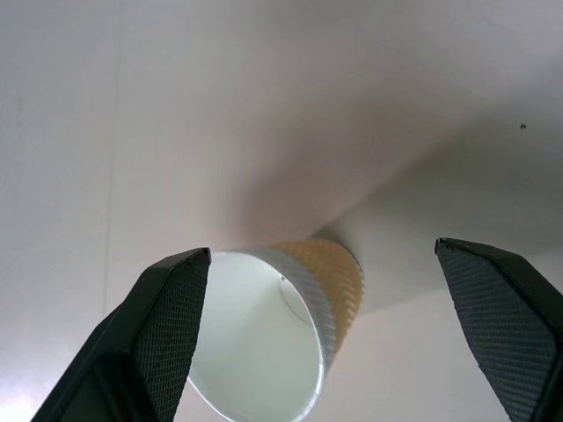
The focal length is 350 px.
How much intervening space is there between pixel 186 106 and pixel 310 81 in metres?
0.10

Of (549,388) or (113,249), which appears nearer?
(549,388)

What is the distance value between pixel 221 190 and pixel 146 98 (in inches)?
4.24

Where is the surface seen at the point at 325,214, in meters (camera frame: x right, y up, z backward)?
(0.027, -0.001, -0.215)

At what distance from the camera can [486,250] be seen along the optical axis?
0.274ft

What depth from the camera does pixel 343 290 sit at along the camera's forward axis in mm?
159

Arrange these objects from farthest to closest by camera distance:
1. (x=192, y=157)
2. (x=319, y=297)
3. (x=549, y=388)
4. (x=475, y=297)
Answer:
(x=192, y=157)
(x=319, y=297)
(x=475, y=297)
(x=549, y=388)

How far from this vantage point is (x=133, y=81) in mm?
290

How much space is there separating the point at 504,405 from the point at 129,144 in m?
0.31

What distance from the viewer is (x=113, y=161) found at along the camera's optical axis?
0.32m

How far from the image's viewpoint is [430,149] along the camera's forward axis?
0.18m

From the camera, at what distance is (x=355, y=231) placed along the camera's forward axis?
0.680 feet

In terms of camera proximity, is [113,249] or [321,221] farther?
[113,249]

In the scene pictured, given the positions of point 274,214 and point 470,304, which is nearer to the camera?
point 470,304

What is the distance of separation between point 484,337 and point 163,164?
0.26 m

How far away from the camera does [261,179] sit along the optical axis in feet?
0.77

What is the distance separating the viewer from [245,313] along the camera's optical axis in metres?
0.19

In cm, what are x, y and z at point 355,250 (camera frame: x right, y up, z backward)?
(4.4, -2.3, -20.8)

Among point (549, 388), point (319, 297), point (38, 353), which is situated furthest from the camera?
point (38, 353)

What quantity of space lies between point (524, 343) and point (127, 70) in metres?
0.32

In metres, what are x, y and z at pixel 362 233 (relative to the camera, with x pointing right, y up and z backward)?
(0.048, -0.013, -0.205)

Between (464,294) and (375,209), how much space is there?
113mm

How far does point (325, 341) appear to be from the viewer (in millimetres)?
126
